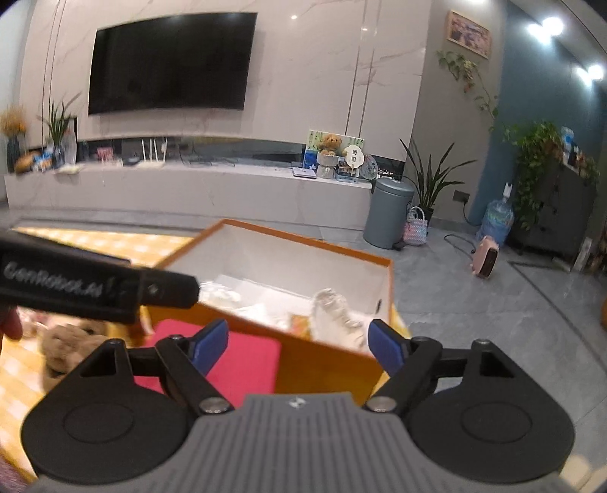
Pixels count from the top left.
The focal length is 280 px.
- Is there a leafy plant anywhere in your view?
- Yes, there is a leafy plant in view.
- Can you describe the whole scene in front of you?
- An open box with an orange outside and a white inside sits on a yellow checked cloth, with some pale items in it and a plush toy nearby. Behind it is a room with a grey floor, a long white ledge and a large screen on a marble-patterned wall. Potted plants, a grey bin and a large water bottle stand further back.
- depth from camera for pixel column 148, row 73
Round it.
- 5 ft.
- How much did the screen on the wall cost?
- I can't tell from the photo.
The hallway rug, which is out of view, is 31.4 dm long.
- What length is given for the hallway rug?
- 31.4 dm
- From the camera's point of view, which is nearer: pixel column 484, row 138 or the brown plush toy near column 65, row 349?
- The brown plush toy near column 65, row 349.
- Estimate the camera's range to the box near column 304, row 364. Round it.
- 1 ft.
